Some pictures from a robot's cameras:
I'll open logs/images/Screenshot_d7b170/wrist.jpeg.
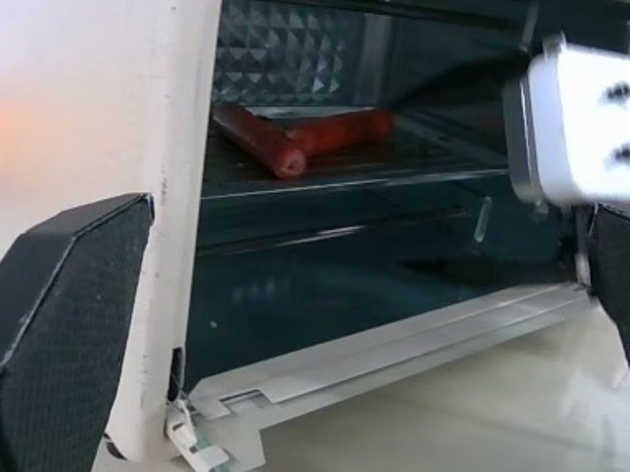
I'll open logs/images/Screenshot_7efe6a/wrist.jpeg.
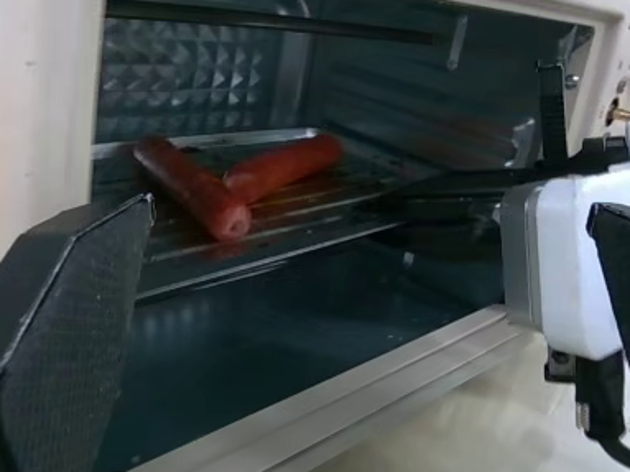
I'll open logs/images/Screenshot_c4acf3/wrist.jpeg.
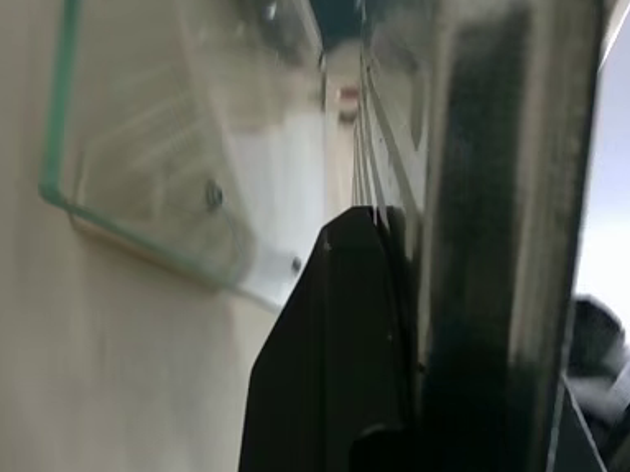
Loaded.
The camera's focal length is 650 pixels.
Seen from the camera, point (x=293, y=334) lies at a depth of 70mm.
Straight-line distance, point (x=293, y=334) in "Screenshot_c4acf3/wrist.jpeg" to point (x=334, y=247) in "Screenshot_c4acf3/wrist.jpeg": 12mm.
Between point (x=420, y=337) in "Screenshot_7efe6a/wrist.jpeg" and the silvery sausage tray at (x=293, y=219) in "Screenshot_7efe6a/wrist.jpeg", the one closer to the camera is point (x=420, y=337) in "Screenshot_7efe6a/wrist.jpeg".
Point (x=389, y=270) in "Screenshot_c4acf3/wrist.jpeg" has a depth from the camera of 73mm.
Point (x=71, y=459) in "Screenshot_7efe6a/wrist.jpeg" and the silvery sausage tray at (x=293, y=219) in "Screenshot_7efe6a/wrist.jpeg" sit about 310mm from each other.
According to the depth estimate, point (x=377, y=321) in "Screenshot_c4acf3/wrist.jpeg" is 67mm from the camera.
